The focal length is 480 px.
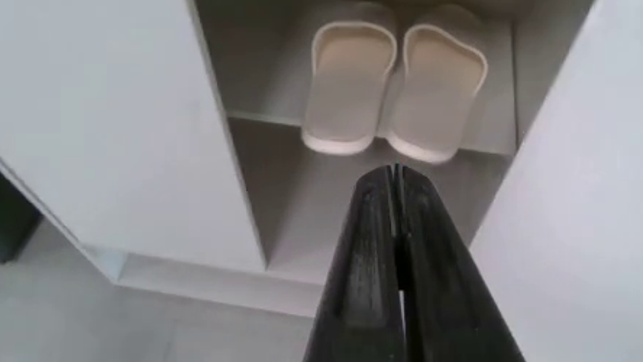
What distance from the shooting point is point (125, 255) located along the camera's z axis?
80.2 centimetres

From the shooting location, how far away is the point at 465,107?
1.654ft

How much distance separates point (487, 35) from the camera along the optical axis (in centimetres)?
56.6

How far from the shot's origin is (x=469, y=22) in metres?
0.561

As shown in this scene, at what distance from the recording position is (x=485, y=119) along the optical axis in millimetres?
499

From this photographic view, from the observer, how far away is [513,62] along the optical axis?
53.6 centimetres

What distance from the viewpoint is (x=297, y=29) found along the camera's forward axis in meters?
0.567

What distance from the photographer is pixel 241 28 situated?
1.843 ft
